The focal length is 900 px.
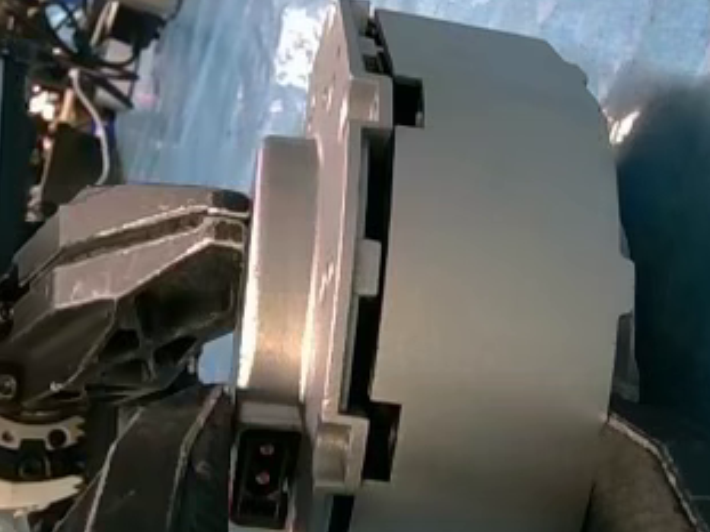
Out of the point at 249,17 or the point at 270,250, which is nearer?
the point at 270,250

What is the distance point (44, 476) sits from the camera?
7.08 inches

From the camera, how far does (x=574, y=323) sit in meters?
0.09

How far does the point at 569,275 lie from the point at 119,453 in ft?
0.15

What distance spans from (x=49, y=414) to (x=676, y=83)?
0.13 m

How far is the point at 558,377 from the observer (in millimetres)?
87

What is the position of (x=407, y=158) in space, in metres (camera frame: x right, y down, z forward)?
(0.005, -0.011, 0.093)

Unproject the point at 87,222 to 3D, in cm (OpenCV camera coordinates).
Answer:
(-4.2, -0.7, 14.1)

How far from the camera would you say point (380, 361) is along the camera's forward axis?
0.277ft

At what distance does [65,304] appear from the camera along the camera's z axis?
5.43 inches

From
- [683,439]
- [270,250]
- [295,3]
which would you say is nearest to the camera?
[683,439]

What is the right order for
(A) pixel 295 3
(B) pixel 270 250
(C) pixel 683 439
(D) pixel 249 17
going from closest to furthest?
(C) pixel 683 439
(B) pixel 270 250
(A) pixel 295 3
(D) pixel 249 17

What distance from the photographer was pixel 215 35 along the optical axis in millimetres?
514

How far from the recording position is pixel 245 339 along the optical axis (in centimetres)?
10.0

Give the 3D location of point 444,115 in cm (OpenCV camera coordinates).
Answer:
(0.9, -1.6, 9.8)

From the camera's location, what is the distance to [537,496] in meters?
0.09

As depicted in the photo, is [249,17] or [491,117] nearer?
[491,117]

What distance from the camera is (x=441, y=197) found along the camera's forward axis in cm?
9.1

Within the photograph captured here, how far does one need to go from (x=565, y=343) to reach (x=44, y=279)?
0.09m

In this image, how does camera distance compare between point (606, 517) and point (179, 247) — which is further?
point (179, 247)

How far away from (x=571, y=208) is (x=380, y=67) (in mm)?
29

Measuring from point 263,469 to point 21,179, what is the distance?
0.353 feet

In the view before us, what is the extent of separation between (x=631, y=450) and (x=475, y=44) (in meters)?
0.06
